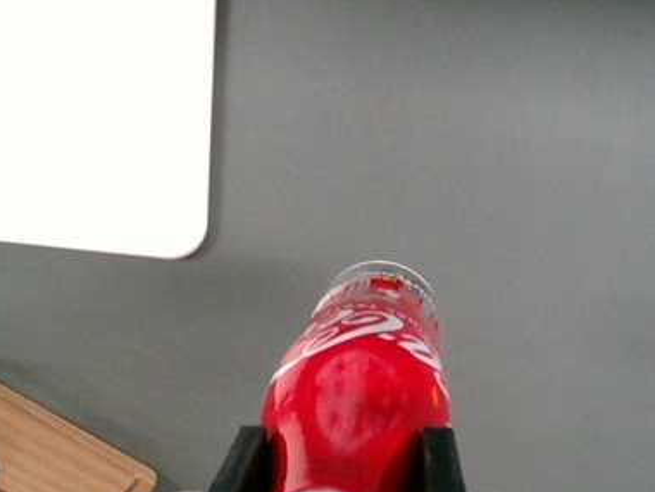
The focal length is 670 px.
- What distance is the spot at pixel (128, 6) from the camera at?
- 55.6 centimeters.
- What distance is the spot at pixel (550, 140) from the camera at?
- 53.5 centimeters.
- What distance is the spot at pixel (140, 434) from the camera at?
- 63.0 centimeters.
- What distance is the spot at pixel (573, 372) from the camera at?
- 57.0 centimeters.
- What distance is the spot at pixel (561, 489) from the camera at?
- 59.2 centimeters.
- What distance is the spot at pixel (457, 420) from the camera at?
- 59.1 centimeters.
